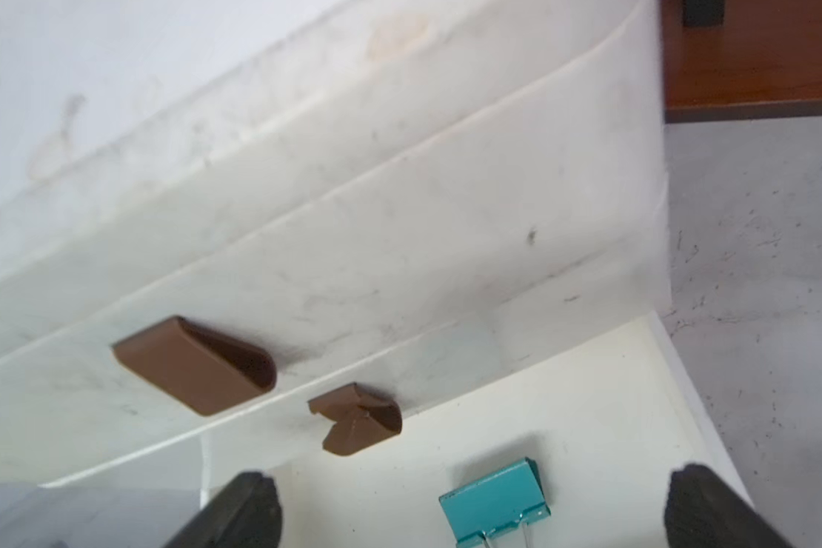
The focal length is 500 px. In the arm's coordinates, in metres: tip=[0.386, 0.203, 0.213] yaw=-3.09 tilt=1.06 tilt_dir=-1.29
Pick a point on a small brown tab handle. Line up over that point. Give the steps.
Small brown tab handle: at (364, 414)
Going straight down, the gripper lands at: (615, 524)
Offset right in the image ~ -0.072 m
Offset up in the image ~ 0.031 m
Image right, in the arm's axes = (cos(yaw), sin(yaw)) = (cos(-3.09), sin(-3.09)) = (-0.999, -0.052)
Image up, in the arm's axes = (-sin(yaw), cos(yaw)) = (0.052, -0.999)
Move = offset right * image right + offset up * image up = -0.072 * (-0.999, -0.052) + 0.031 * (0.052, -0.999) = (0.074, -0.027) m
New position = tip + move = (0.386, 0.203) + (0.074, -0.027) = (0.460, 0.176) m
Length of the move = sqrt(0.074**2 + (-0.027)**2) = 0.079 m
Lined up already (within 0.02 m)? 0.079 >= 0.02, so no
